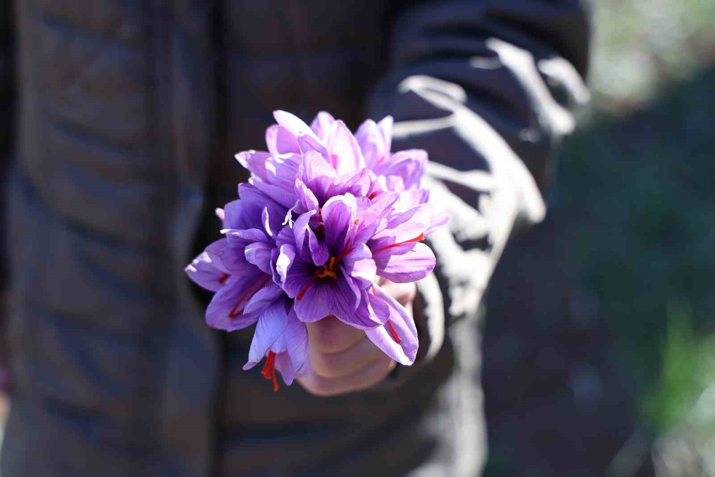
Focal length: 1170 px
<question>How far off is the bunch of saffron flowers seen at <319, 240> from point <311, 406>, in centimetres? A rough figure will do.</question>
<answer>30 centimeters</answer>
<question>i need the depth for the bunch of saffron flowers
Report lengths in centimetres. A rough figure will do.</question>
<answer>58 centimeters</answer>
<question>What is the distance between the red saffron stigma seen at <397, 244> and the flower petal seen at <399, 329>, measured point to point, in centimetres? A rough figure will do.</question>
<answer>4 centimeters</answer>
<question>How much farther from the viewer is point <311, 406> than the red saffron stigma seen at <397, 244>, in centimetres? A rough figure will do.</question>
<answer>26 centimeters</answer>
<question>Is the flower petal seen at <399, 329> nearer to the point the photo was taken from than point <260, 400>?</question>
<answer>yes</answer>
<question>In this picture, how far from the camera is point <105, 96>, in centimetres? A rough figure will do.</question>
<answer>81 centimeters</answer>
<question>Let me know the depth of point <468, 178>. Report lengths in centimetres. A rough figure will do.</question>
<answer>70 centimeters</answer>
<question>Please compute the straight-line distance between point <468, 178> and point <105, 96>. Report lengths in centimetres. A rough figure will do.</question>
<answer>27 centimeters</answer>
